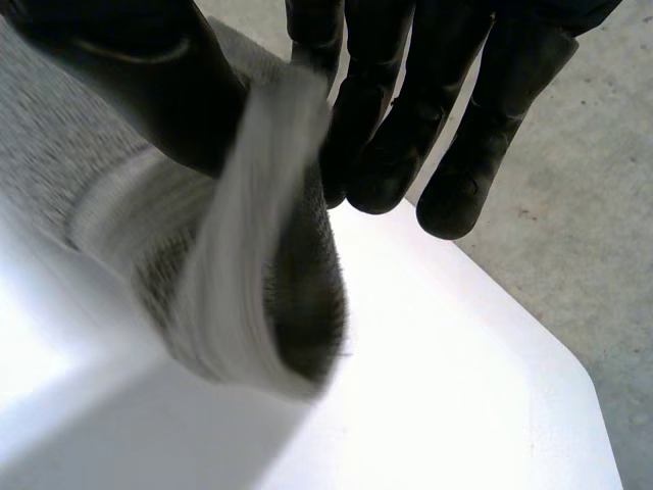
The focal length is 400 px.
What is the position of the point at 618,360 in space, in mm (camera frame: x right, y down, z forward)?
(442, 178, 595)

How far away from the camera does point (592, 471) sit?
1.344 ft

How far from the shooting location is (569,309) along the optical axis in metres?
0.606

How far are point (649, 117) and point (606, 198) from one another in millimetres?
110

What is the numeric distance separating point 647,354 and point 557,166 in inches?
11.93

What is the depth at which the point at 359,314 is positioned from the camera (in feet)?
1.277

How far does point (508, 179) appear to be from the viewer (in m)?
0.597

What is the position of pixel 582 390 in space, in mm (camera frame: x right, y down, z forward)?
(349, 200, 536)

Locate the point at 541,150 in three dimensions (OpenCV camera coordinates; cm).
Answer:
(31.1, -13.0, 56.9)

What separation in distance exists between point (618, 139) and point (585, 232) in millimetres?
131

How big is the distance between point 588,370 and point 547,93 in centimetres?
42.1

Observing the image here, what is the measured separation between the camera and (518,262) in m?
0.620

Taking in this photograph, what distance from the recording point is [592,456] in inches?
16.87

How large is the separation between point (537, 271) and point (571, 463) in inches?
11.38

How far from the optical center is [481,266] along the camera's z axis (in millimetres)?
645

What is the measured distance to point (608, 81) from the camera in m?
0.516

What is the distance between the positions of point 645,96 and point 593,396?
0.399 m

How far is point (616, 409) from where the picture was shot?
0.613 metres
